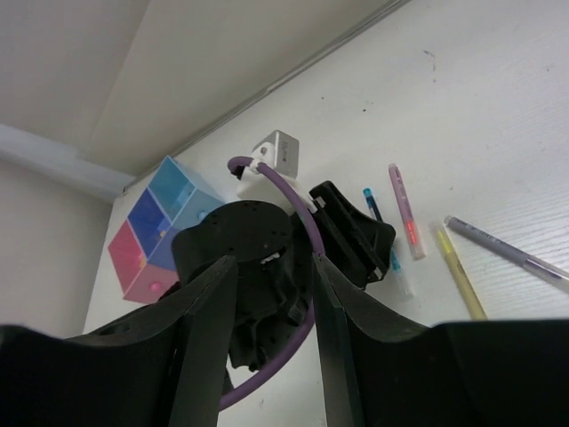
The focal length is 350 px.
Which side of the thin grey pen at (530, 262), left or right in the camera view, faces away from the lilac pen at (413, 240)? right
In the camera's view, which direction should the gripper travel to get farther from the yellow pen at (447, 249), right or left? left
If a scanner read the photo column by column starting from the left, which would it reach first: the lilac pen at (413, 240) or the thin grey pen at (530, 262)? the lilac pen
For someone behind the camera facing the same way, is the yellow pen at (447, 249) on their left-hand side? no
